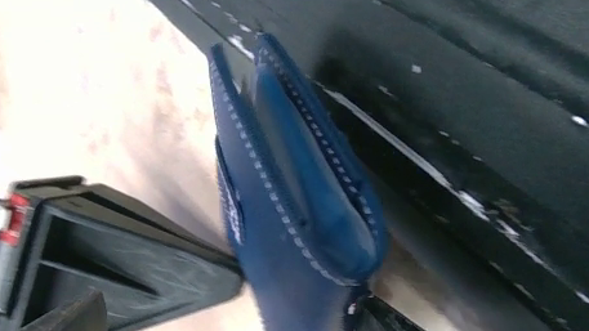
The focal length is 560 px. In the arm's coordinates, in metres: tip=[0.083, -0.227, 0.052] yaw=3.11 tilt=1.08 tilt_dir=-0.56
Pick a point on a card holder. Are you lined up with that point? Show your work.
Card holder: at (307, 236)
Where the gripper would land if lowered straight down: (278, 297)
Gap right in the picture ≈ 0.021 m
Gap up in the picture ≈ 0.028 m
Picture right, in the arm's axes = (cos(yaw), sin(yaw)) = (cos(3.11), sin(3.11)) = (-1.000, 0.032)
Picture up, in the arm's axes = (-sin(yaw), cos(yaw)) = (-0.032, -1.000)
Move = gap right * picture right + gap up * picture up = 0.021 * (-1.000, 0.032) + 0.028 * (-0.032, -1.000) = (-0.022, -0.027) m
New position = tip + move = (0.083, -0.227) + (-0.022, -0.027) = (0.061, -0.254) m
Length of the move = sqrt((-0.022)^2 + (-0.027)^2) = 0.035 m
Lined up (within 0.02 m)? 0.035 >= 0.02, so no
